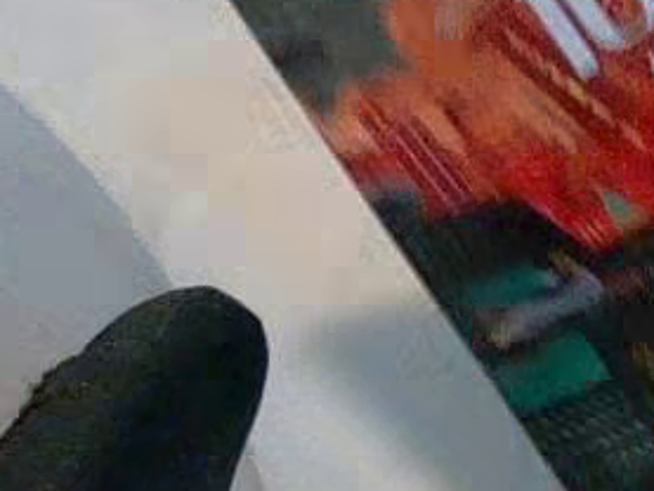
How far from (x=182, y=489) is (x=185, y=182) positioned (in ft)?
1.288

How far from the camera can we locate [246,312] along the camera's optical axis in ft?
0.346

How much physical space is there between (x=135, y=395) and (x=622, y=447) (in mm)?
177

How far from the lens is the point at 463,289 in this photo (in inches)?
9.25

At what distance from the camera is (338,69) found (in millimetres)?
233

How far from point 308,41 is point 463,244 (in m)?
0.060

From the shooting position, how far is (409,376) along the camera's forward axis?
0.350 metres

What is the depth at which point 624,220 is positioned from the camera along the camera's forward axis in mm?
218

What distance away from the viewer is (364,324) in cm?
37.4

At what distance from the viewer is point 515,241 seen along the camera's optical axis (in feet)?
0.747

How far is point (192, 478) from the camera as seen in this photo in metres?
0.087

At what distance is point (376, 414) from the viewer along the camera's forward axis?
0.343 meters

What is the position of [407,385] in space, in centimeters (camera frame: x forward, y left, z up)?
(34.8, -2.9, -5.1)

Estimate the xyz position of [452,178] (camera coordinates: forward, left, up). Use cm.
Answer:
(23.0, -3.0, 1.6)

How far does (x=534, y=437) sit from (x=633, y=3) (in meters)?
0.107

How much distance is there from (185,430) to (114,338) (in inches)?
0.44

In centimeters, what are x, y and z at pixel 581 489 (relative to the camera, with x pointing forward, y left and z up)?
(23.5, -6.3, -6.1)
